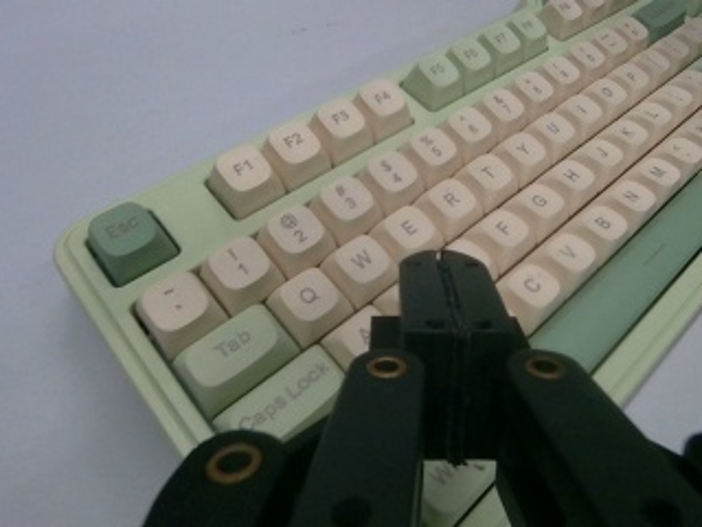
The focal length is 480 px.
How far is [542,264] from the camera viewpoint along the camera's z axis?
141 millimetres

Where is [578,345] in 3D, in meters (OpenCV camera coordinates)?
(0.063, 0.023, 0.127)

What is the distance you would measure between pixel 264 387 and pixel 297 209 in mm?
52

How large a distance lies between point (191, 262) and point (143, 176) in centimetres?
7.7

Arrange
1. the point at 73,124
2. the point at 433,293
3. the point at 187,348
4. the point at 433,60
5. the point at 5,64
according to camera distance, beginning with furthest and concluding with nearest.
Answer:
the point at 5,64 > the point at 73,124 > the point at 433,60 > the point at 187,348 > the point at 433,293

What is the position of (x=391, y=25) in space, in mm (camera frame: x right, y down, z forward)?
(23, -134, 266)

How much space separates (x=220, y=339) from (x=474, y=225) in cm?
8.5

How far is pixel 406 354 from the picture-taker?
0.068 metres

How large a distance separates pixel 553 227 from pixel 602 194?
28mm

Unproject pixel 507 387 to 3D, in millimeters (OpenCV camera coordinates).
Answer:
(22, 17, 65)

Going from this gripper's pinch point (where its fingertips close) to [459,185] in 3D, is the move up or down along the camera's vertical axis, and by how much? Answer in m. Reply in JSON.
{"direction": "up", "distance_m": 0.033}

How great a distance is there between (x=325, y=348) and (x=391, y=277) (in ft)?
0.092

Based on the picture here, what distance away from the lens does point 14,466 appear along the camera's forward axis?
13.6 centimetres

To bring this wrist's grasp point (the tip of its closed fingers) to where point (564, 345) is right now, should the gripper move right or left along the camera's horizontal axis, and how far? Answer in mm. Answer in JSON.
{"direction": "right", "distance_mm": 40}

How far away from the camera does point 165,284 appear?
127 mm

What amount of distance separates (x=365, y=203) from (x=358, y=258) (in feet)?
0.062

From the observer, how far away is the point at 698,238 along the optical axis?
15.0cm

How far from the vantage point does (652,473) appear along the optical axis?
0.151 ft

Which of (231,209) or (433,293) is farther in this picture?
(231,209)

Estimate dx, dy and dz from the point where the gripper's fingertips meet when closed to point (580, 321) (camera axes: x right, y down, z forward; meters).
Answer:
(0.047, 0.009, 0.019)

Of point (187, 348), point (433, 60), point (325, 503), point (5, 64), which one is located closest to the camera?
point (325, 503)

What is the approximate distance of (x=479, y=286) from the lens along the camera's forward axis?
0.081 metres

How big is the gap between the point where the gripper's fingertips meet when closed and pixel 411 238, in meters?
0.034

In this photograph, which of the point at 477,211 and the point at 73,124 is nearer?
the point at 477,211

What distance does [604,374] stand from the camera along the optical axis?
4.98 inches

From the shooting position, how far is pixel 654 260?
0.467 ft
